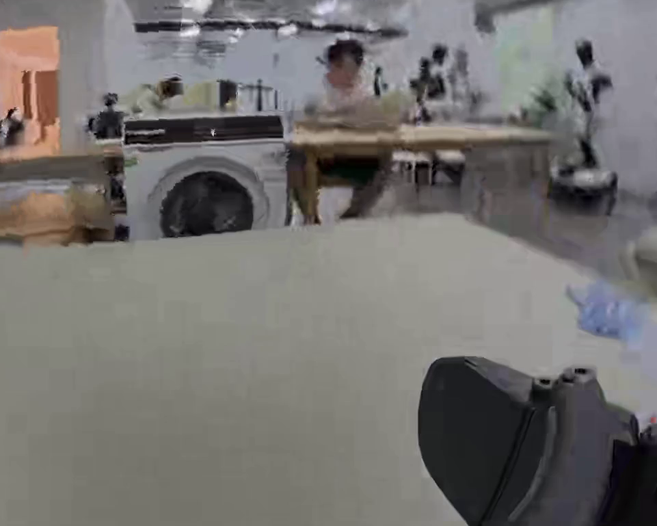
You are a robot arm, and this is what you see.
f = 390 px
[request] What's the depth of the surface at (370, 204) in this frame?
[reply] roughly 7.6 feet
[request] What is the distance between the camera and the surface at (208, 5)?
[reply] roughly 21.7 feet
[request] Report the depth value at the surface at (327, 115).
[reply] roughly 6.5 feet
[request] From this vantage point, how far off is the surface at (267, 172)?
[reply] roughly 4.4 feet
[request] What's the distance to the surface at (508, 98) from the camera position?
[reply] roughly 15.0 feet
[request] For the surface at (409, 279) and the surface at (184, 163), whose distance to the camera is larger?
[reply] the surface at (184, 163)
